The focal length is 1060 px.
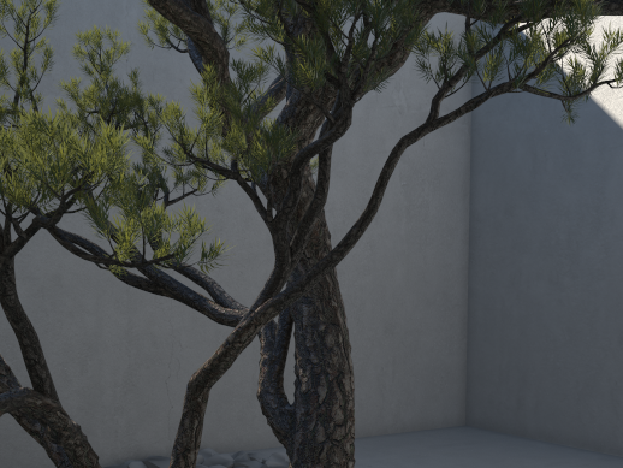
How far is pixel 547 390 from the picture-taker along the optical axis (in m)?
6.08

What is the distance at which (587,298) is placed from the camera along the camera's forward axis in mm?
5857

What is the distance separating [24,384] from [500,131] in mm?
3161

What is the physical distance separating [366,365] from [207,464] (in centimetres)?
134

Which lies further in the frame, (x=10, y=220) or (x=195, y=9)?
(x=195, y=9)

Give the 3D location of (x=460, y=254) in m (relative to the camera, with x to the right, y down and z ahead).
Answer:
(0.93, 0.13, 6.63)

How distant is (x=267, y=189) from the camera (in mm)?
1950

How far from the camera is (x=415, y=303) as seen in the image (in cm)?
642

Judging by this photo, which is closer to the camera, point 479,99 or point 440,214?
point 479,99

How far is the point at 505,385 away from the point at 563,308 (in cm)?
67

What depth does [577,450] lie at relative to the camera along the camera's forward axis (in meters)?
5.80

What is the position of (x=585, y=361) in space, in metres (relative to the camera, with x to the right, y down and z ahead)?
(1.53, 0.71, 5.86)

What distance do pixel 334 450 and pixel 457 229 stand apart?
4.35 m

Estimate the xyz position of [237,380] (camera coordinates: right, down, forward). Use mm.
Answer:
(-398, 792, 5721)

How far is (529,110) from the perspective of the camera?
627 centimetres

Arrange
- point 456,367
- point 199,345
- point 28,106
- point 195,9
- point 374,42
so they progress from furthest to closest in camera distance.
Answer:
point 456,367
point 199,345
point 28,106
point 195,9
point 374,42

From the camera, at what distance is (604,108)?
5.80 metres

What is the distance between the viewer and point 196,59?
277cm

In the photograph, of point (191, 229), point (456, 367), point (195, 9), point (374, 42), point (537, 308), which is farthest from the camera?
point (456, 367)

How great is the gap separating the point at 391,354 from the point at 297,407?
3.92 meters

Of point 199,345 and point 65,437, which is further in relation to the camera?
point 199,345

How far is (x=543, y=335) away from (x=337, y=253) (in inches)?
175

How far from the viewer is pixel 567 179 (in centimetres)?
601
